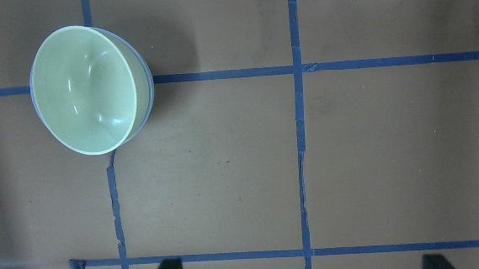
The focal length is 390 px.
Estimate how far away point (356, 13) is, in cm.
45.5
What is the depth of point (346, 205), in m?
0.500
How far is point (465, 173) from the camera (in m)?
0.486
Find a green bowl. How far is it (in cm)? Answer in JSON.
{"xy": [90, 81], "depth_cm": 47.1}
